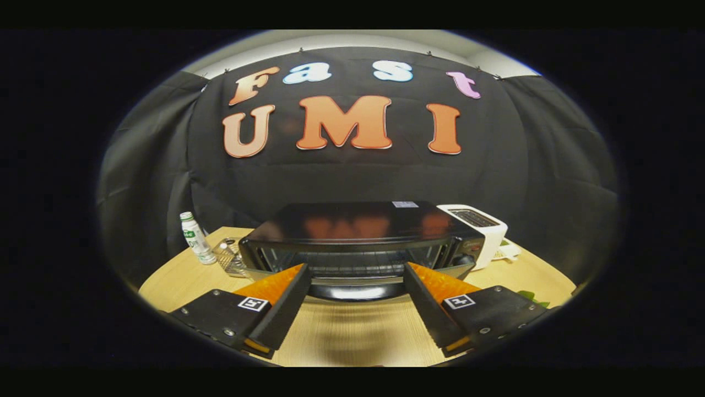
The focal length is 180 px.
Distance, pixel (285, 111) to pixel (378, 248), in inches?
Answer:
Straight line: 30.7 in.
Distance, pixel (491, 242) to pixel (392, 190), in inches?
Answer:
Straight line: 19.1 in.
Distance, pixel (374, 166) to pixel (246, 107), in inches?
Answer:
Straight line: 29.2 in.
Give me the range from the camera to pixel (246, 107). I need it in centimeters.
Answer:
About 64.5 cm.
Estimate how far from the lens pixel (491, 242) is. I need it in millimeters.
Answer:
324 mm or so.
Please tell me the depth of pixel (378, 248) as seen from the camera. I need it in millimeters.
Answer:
Somewhere near 233 mm.
